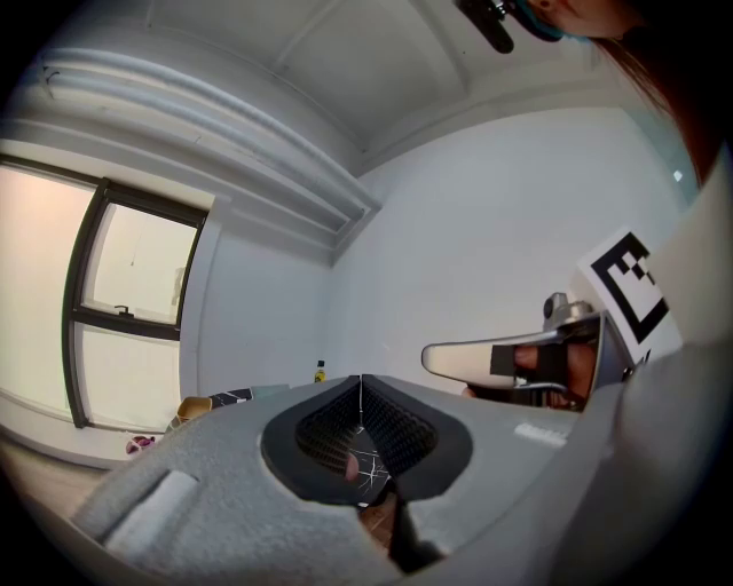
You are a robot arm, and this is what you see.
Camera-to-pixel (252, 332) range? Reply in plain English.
1.03 m from the camera.
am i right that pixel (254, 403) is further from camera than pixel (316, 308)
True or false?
false
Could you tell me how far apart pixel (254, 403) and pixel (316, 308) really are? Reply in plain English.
1.41 m or so.
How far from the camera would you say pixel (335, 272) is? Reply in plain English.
The camera is 1.52 m from pixel (335, 272).
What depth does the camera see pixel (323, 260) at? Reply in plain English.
About 1.52 m.
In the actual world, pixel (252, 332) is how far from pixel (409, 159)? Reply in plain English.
It comes to 1.80 m.
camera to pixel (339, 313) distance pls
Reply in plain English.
I'd say 1.38 m.
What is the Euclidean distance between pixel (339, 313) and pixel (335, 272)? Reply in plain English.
Around 0.38 m.
